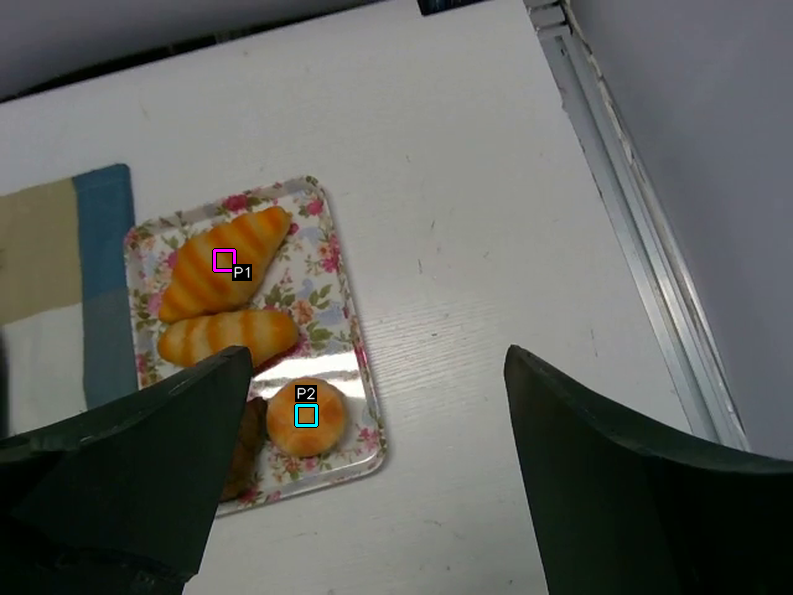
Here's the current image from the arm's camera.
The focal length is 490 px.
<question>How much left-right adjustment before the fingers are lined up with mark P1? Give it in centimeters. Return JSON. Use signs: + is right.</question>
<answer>{"right_cm": -15.1}</answer>
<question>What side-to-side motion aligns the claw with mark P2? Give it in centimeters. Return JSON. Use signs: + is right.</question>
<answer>{"right_cm": -6.9}</answer>
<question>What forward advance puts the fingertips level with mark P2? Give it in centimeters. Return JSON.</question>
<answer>{"answer_cm": 10.1}</answer>
